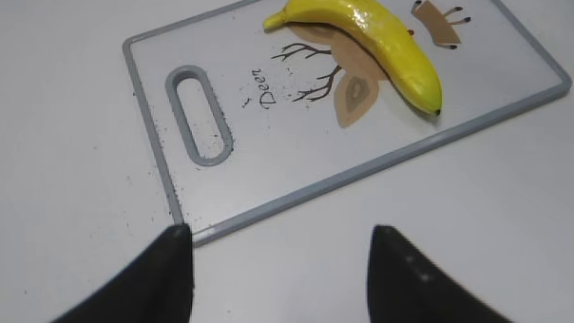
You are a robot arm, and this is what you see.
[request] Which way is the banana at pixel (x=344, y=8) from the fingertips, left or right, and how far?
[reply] right 60 millimetres
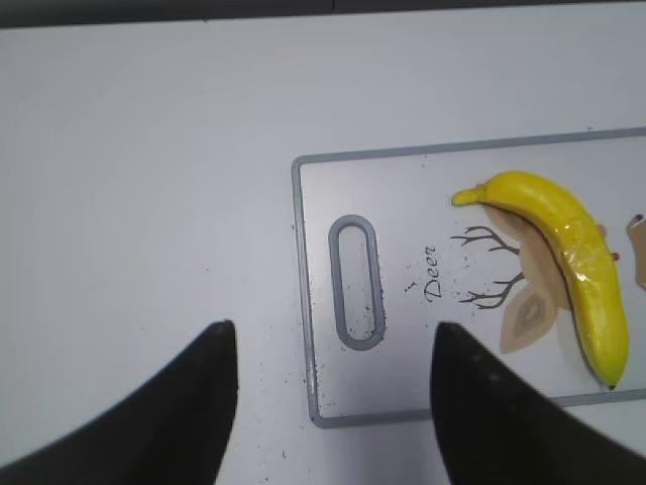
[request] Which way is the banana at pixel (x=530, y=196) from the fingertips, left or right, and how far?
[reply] right 154 millimetres
